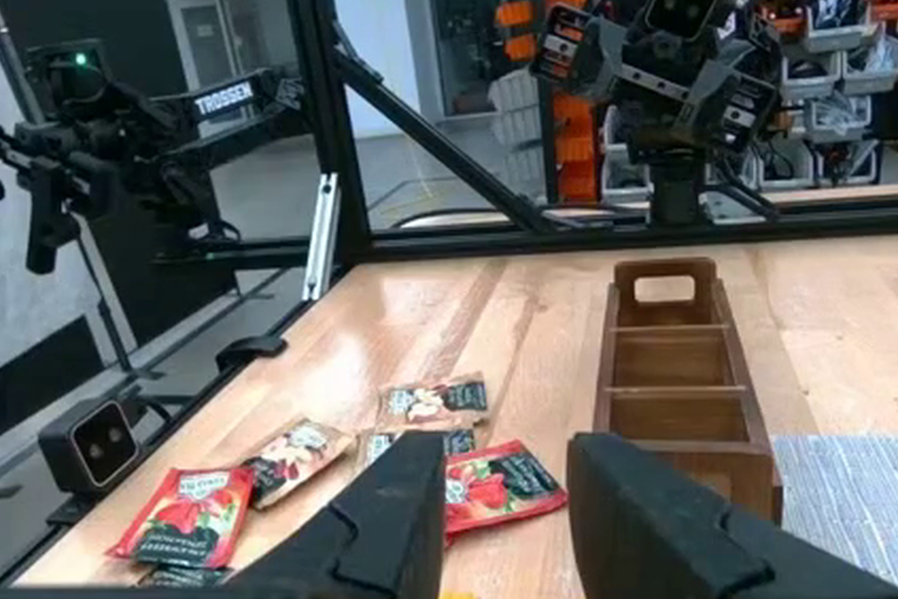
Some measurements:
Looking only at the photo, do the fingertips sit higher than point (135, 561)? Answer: Yes.
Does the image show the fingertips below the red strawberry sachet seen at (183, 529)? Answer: No.
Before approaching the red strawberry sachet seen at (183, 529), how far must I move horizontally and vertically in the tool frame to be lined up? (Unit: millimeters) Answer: Left by 151 mm / down by 179 mm.
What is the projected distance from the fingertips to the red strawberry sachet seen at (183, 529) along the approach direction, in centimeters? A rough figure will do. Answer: 22 cm.
